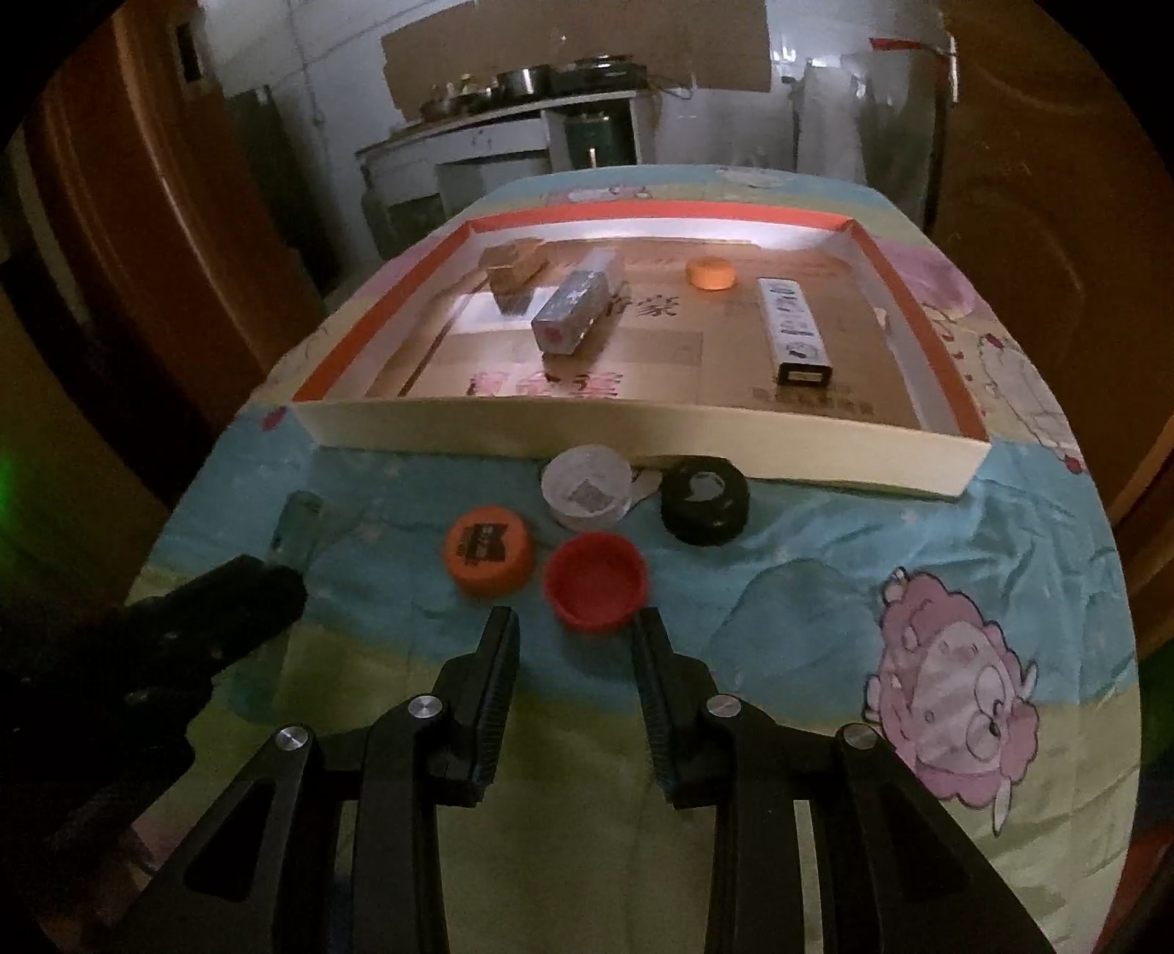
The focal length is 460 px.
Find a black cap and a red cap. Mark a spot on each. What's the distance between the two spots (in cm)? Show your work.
Black cap: at (706, 500), depth ≈ 14.1 cm
Red cap: at (596, 579), depth ≈ 13.9 cm
Difference across the image ≈ 4.3 cm
Depth difference = 14.1 − 13.9 = 0.2 cm
Distance = √(difference across the image² + depth difference²) = √(4.3² + 0.2²) = 4.3 cm
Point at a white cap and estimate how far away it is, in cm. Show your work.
Location: (587, 486)
Edge pixels: (541, 488), (630, 488)
Size in the image = 630 − 541 = 89 px
Actual size ≈ 3.0 cm
Depth = focal length × actual size / size in the image = 460 × 3.0 / 89 = 15.5 cm
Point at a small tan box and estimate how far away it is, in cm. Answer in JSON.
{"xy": [513, 267], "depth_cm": 25.3}
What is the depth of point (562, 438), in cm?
16.4
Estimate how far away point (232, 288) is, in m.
0.234
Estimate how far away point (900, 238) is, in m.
0.289
